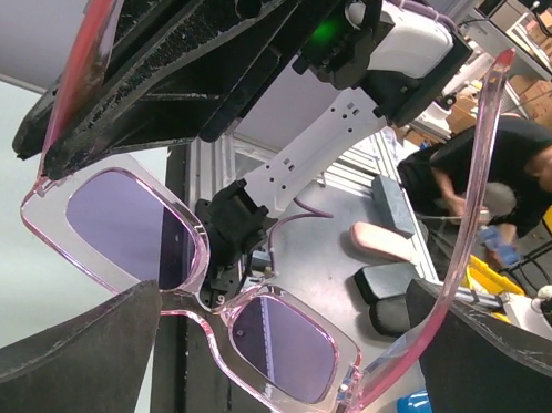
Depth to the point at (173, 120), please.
18.1cm
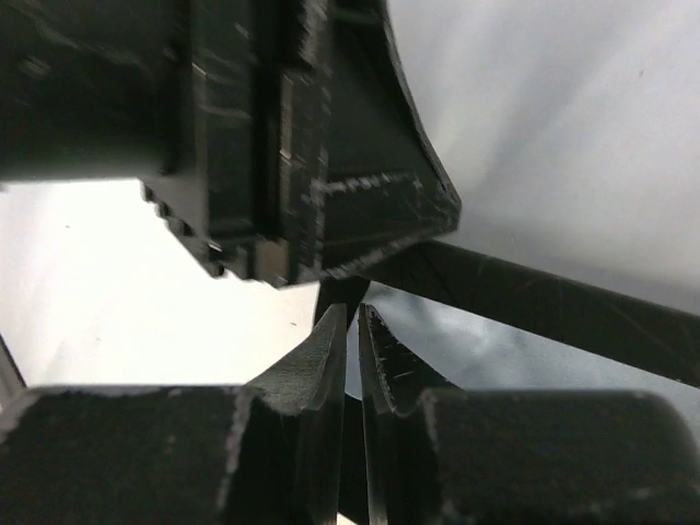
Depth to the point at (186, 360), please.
24.9cm
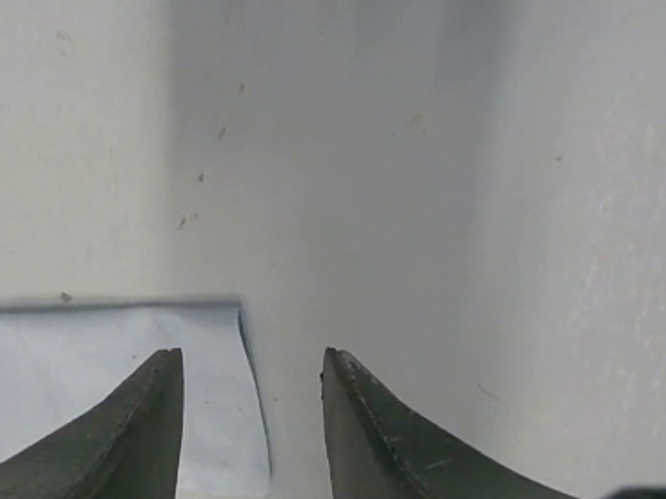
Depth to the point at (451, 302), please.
19.5cm
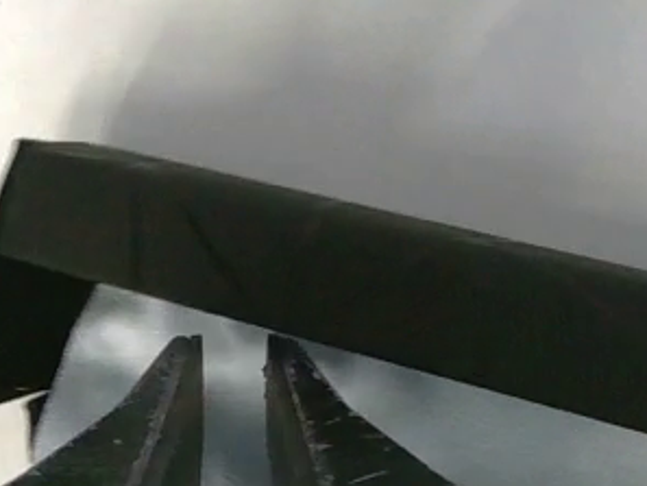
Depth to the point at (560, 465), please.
14.1cm
